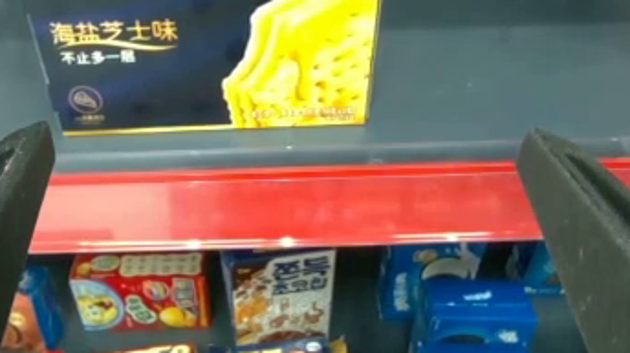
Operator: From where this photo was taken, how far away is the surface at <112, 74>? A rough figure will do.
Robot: About 281 mm.
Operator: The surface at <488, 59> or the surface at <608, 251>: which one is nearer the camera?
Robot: The surface at <608, 251>.
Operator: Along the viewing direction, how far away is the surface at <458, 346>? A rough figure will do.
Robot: About 548 mm.
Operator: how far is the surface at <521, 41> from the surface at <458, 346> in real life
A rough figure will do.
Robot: About 280 mm.
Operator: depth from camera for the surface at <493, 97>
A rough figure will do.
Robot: About 342 mm.
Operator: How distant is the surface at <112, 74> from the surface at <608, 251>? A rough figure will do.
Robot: About 238 mm.
